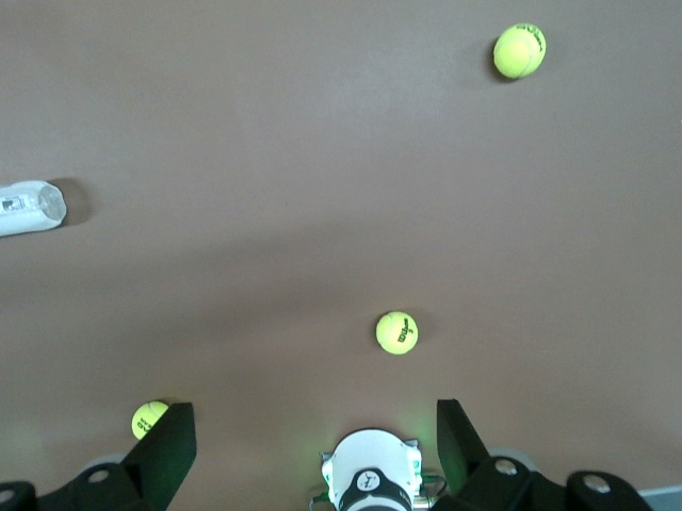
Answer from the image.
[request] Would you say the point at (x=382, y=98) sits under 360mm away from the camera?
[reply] no
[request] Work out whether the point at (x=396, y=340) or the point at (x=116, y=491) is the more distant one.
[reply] the point at (x=396, y=340)
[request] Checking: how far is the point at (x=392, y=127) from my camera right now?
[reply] about 630mm
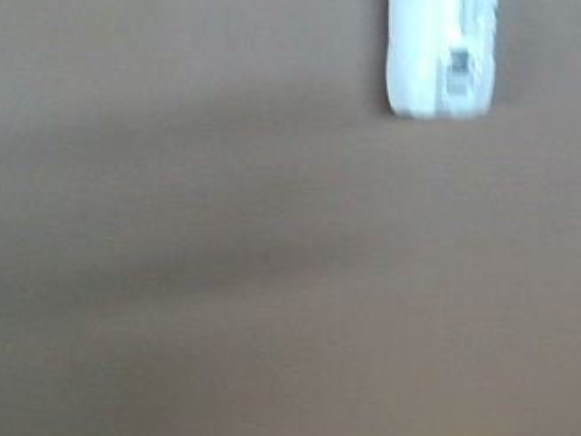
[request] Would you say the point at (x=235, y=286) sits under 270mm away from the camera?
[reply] no
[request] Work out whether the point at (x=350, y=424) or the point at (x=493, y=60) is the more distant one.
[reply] the point at (x=350, y=424)
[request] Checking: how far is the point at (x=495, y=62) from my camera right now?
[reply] about 507mm
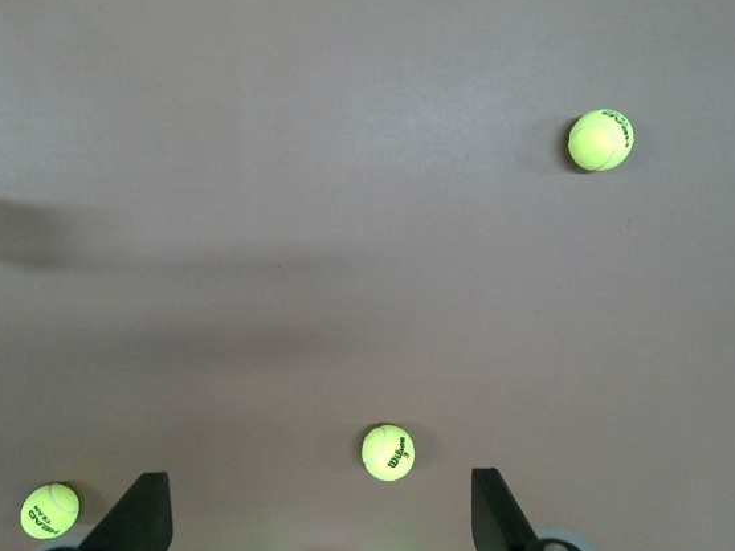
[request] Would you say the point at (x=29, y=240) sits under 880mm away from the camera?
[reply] yes
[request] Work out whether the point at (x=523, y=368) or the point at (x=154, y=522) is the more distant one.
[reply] the point at (x=523, y=368)
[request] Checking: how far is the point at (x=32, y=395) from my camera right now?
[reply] about 674mm
